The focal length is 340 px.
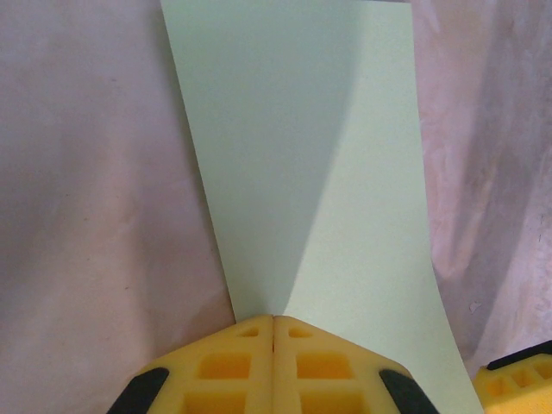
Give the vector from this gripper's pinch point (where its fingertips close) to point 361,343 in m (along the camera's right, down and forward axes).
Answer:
(0.033, 0.015, 0.030)

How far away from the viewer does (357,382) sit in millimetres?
61

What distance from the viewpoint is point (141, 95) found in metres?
0.070

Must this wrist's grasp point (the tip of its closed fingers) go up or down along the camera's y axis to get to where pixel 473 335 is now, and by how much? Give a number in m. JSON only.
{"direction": "down", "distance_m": 0.036}

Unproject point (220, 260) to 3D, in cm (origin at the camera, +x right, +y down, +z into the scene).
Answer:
(-1.2, 1.2, 8.4)

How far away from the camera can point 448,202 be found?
0.509 feet

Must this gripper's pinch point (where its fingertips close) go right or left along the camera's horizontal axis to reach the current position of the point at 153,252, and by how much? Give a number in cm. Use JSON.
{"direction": "left", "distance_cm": 2.6}

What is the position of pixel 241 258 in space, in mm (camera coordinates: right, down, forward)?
(-7, 12, 88)

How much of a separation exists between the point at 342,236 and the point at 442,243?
7.1cm

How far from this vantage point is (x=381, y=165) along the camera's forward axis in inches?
4.78

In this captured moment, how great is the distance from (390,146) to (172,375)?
0.337 ft

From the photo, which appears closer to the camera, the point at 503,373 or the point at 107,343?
the point at 107,343

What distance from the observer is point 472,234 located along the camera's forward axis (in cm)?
17.5

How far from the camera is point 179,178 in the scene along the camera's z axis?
0.076 metres

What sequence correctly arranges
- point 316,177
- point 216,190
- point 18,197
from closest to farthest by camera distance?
point 18,197 → point 216,190 → point 316,177

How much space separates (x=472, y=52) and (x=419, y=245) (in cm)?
9.6

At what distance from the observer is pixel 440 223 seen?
0.153 metres

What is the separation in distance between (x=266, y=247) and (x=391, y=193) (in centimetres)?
5.9

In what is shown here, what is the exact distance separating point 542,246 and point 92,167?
311 mm

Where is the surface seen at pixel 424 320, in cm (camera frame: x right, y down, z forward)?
(6.9, 4.9, 15.1)

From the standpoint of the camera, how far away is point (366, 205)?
118 mm

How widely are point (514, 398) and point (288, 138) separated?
0.529 ft

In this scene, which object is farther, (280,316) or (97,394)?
(280,316)

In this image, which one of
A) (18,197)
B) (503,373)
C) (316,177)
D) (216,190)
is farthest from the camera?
(503,373)

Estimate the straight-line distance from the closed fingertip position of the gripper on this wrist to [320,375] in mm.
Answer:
22

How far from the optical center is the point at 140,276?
0.238 feet

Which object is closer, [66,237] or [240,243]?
[66,237]
